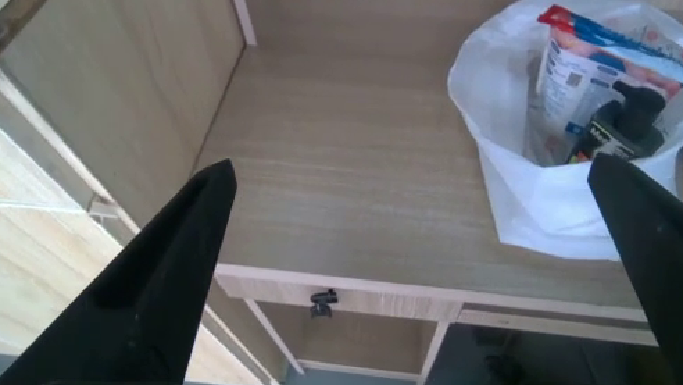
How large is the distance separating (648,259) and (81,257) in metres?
0.484

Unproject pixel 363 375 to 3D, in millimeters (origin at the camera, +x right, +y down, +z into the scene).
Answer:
(50, 413, 1043)

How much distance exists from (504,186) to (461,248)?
7.3 cm

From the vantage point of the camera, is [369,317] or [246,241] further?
[369,317]

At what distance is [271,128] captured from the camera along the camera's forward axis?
555 mm

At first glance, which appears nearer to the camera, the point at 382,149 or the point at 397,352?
the point at 382,149

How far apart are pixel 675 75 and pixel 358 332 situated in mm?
766

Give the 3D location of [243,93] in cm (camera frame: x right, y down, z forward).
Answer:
(-12.1, -12.2, 58.9)

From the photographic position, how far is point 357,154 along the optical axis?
1.722ft

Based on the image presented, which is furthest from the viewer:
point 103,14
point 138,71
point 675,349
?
point 138,71

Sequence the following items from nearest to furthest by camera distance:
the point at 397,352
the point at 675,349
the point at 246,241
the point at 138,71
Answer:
the point at 675,349 → the point at 138,71 → the point at 246,241 → the point at 397,352

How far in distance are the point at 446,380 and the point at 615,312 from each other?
68.4 centimetres

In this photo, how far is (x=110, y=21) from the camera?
1.199 feet

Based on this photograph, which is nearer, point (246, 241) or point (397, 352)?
point (246, 241)

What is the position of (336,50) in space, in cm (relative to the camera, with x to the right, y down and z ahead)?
(-0.5, -18.9, 62.8)

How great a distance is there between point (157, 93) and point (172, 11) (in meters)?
0.083

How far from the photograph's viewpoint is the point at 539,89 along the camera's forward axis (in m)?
0.530

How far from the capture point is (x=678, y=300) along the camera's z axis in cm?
8.9

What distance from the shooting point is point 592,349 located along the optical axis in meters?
1.038

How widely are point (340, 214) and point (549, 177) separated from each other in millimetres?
205

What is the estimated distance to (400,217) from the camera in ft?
1.564

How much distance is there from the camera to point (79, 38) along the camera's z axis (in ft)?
1.100

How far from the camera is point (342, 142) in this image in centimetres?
53.7
